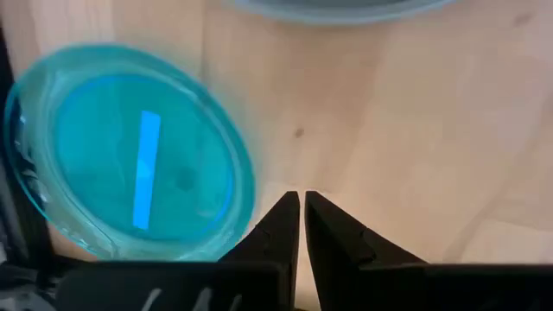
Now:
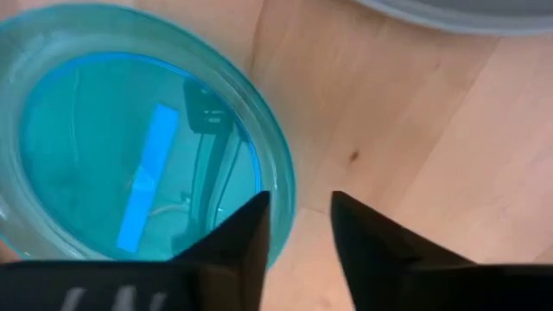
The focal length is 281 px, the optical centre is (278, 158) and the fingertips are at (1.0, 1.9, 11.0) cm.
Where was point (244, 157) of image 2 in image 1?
[211, 144]
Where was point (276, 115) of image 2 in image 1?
[228, 112]
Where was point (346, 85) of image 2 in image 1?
[279, 78]
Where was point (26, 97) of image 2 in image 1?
[53, 118]
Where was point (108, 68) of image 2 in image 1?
[103, 89]
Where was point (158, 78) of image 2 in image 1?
[138, 90]
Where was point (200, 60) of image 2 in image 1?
[167, 74]
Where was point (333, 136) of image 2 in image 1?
[278, 120]
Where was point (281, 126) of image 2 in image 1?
[233, 120]
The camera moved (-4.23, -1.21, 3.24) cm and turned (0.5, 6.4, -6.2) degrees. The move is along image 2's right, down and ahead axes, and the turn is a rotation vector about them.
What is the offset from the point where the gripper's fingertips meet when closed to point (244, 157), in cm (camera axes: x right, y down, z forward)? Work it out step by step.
In image 1: (211, 144)
Lens distortion: small
Corrected for the turn = (211, 144) rotated by (-0.5, -6.4, 6.2) degrees = (179, 137)
Shift in x = 179 - 244 = -65 px
Pixels from centre = 179 - 278 = -99 px
Depth = (focal length * move right - pixels from centre * move ahead) / shift = (281 * (-4.23) - (-99) * 3.24) / (-65) = (-1188.63 - (-320.76)) / (-65) = -867.87 / (-65) = 13.4 cm
Right of the camera = (x - centre x) * depth / focal length = (244 - 278) * 13.4 / 281 = -1.6 cm
Down from the camera = (y - centre y) * depth / focal length = (157 - 158) * 13.4 / 281 = 0.0 cm
Offset = (right, down, depth) - fingertips = (-1.6, 0.0, 13.4) - (1.0, 1.9, 11.0) = (-2.6, -1.9, 2.4) cm
Would closing now pinch that exact spot? no
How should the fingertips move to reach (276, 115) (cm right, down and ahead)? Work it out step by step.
In image 1: (228, 112)
Lens distortion: small
Corrected for the turn = (228, 112) rotated by (-0.5, -6.4, 6.2) degrees = (200, 106)
Shift in x = 200 - 276 = -76 px
Pixels from centre = 200 - 278 = -78 px
Depth = (focal length * move right - pixels from centre * move ahead) / shift = (281 * (-4.23) - (-78) * 3.24) / (-76) = (-1188.63 - (-252.72)) / (-76) = -935.91 / (-76) = 12.3 cm
Right of the camera = (x - centre x) * depth / focal length = (276 - 278) * 12.3 / 281 = -0.1 cm
Down from the camera = (y - centre y) * depth / focal length = (115 - 158) * 12.3 / 281 = -1.9 cm
Offset = (right, down, depth) - fingertips = (-0.1, -1.9, 12.3) - (1.0, 1.9, 11.0) = (-1.1, -3.8, 1.3) cm
Would closing now pinch that exact spot? no
